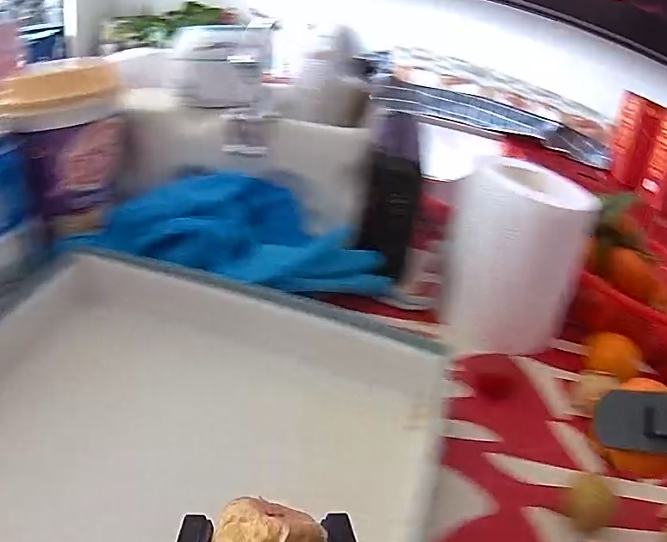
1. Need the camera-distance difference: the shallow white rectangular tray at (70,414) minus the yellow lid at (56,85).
-3.6 cm
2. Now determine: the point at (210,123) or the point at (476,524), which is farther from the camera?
the point at (210,123)
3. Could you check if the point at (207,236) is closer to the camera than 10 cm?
no
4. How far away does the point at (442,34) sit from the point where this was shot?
175.6 cm
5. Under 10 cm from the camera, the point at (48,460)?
no
